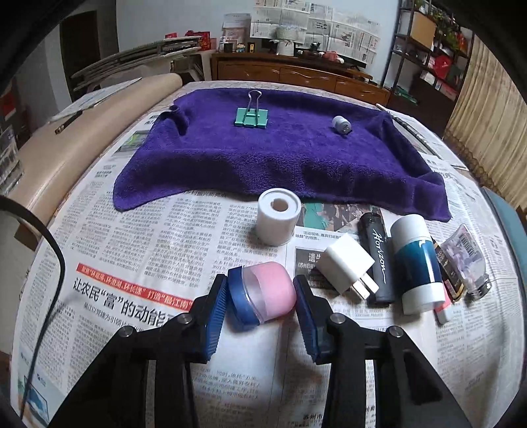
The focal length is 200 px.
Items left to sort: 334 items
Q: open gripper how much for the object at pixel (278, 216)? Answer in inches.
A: 1.0
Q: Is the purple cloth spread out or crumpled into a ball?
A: Spread out
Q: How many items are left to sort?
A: 334 items
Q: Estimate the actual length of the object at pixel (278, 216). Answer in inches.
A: 1.6
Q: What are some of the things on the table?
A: A cloth, a binder clip, newspaper and several small containers
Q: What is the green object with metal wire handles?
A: A binder clip
